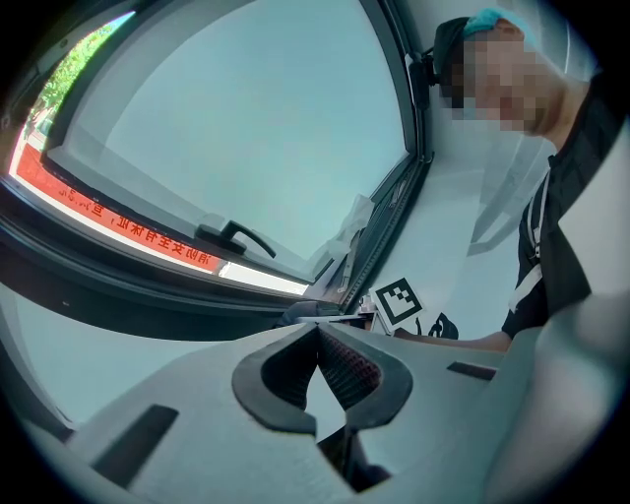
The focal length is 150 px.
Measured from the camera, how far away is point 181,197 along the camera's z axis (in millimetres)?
220

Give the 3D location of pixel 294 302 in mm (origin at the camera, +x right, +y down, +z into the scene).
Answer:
(-45, 116, 311)

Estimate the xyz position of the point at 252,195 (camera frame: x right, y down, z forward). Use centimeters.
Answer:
(-14.4, -12.4, 31.4)

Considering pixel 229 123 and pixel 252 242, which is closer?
pixel 229 123

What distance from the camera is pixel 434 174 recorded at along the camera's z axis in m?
0.54

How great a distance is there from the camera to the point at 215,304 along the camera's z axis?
159 millimetres

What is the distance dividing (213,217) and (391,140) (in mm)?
680

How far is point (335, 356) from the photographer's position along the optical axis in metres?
0.08

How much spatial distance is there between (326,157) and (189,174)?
33.2 cm

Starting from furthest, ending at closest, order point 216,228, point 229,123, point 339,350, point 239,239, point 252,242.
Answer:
1. point 252,242
2. point 239,239
3. point 216,228
4. point 229,123
5. point 339,350

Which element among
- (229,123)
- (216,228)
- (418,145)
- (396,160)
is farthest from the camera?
(396,160)

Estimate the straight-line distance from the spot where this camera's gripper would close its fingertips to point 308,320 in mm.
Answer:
118

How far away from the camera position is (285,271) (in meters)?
0.48

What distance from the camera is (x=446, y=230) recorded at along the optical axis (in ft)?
1.48

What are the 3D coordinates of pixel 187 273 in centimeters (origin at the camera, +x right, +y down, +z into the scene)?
(-15.2, 2.8, 14.4)

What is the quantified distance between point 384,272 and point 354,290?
136mm

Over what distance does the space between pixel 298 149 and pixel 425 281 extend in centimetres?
56.3

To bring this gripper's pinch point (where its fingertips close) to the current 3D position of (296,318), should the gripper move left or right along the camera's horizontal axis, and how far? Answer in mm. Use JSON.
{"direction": "left", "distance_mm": 38}

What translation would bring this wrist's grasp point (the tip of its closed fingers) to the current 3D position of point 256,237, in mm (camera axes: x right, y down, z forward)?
(-134, -78, 196)

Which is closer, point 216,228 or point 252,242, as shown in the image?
point 216,228

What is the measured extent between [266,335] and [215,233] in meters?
0.27

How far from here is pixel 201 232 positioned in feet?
0.81

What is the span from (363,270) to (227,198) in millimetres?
471

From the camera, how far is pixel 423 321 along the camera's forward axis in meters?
0.40

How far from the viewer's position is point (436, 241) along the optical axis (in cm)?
46.2

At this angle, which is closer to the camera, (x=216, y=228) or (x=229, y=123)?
(x=229, y=123)

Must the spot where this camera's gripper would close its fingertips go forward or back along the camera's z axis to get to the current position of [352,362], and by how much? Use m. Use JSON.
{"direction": "back", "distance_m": 0.042}
